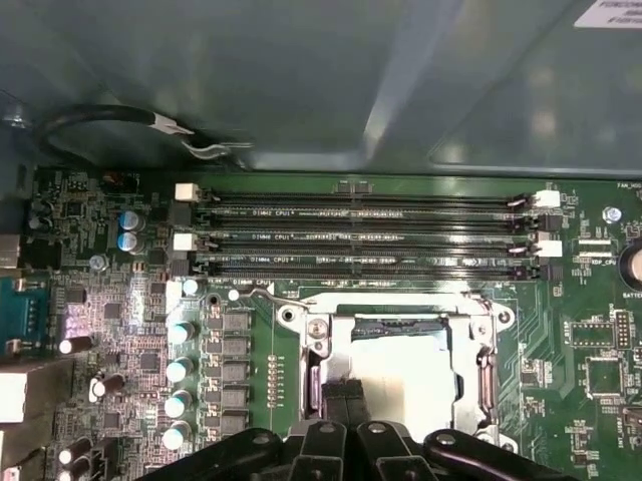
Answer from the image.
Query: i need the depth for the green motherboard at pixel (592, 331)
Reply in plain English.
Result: Approximately 175 mm.
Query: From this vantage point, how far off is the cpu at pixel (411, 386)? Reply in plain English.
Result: Roughly 162 mm.
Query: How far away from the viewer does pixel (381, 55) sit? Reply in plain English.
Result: I'd say 94 mm.
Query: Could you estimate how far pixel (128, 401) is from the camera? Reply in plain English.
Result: Approximately 166 mm.
